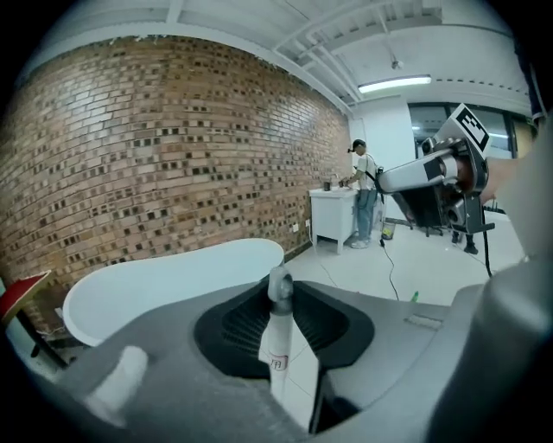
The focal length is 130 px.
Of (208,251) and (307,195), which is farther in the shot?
(307,195)

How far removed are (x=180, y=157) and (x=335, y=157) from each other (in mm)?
2284

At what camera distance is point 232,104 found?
85.5 centimetres

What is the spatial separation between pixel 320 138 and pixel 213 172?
5.285 feet

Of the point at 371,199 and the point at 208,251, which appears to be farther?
the point at 371,199

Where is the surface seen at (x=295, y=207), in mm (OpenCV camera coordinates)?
(203, -140, 1541)

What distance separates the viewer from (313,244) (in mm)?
1873

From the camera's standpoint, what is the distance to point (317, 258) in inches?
62.38

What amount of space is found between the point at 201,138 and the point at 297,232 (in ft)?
4.595

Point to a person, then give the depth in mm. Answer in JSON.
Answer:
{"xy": [363, 195], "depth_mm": 1562}

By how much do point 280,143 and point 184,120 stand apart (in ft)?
2.964

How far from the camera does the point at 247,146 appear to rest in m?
1.027

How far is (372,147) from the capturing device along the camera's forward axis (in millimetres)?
2215

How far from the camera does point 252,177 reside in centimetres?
111.4

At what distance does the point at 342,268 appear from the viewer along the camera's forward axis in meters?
1.314

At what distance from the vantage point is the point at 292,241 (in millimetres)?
1612

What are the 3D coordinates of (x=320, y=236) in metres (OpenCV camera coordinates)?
(0.677, 0.286, 2.035)

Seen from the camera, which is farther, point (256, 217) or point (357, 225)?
point (357, 225)

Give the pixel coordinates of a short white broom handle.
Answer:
(276,334)
